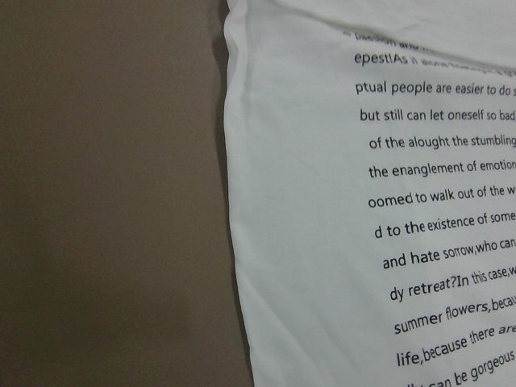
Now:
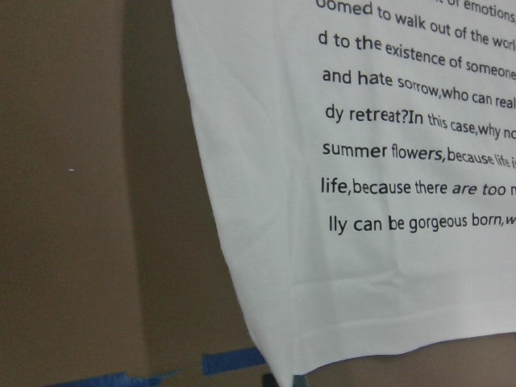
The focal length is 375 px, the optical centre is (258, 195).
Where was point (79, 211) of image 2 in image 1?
out of view
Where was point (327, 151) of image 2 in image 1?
[399, 334]
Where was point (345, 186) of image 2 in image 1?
[418, 360]
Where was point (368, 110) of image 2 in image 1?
[423, 285]
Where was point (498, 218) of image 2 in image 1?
out of view
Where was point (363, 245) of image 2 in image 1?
out of view
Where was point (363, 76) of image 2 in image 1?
[415, 259]
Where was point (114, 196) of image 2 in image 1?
out of view
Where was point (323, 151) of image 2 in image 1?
[396, 334]
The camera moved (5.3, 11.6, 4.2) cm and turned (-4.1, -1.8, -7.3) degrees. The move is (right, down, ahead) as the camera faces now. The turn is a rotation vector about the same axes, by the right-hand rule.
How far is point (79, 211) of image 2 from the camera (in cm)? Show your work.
In image 1: out of view, so can't triangulate
Estimated depth ≈ 18.1 cm
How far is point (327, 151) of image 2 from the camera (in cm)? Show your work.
In image 1: (399, 334)
Lens distortion: small
With the camera's turn undone = (399, 334) rotated by (4.1, 1.8, 7.3) degrees = (392, 323)
Disparity in y = 323 - 151 = 172 px
Pixels from centre = 323 - 195 = 128 px
Depth = (focal length × move down - pixels from centre × move ahead) / disparity = (375 × 11.6 - 128 × 4.2) / 172 = (4350 - 537.6) / 172 = 3812.4 / 172 = 22.2 cm
